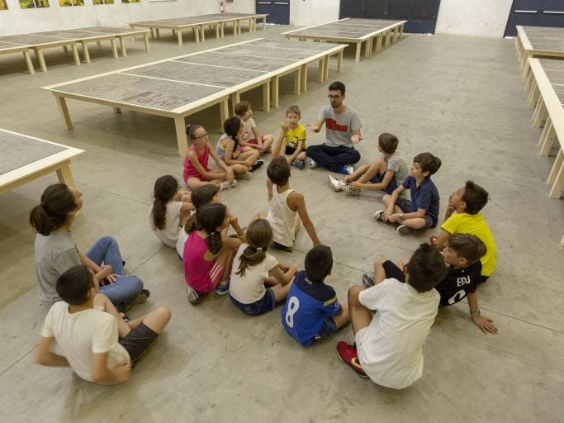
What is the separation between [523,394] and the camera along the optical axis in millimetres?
1716

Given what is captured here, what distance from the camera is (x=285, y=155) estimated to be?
12.9 ft

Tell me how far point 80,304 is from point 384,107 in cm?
519

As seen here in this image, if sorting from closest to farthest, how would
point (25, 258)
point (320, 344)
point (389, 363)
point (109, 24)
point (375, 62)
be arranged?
point (389, 363) → point (320, 344) → point (25, 258) → point (375, 62) → point (109, 24)

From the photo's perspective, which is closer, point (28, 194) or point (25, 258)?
point (25, 258)

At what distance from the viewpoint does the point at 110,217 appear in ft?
9.69

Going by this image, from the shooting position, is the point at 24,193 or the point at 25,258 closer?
the point at 25,258

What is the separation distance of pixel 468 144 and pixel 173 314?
394cm

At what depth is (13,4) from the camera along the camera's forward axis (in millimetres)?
9085

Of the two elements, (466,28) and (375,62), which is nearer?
(375,62)

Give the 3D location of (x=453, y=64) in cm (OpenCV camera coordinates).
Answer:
(394, -337, 857)

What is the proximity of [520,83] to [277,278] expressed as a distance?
7.19 metres

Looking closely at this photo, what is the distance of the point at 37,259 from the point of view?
1825 millimetres

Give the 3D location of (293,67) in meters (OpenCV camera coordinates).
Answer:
(0.17, -2.20, 5.61)

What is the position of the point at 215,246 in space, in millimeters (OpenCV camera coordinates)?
(-371, 194, 2021)

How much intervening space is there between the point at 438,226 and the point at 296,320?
163cm

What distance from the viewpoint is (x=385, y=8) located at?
539 inches

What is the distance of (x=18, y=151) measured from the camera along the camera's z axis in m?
2.85

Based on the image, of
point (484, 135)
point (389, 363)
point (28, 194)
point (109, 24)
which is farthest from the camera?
point (109, 24)

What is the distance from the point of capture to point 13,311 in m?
2.08

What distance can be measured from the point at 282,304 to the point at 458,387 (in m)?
0.97

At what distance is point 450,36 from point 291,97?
9.81m

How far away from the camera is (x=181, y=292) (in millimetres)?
2247
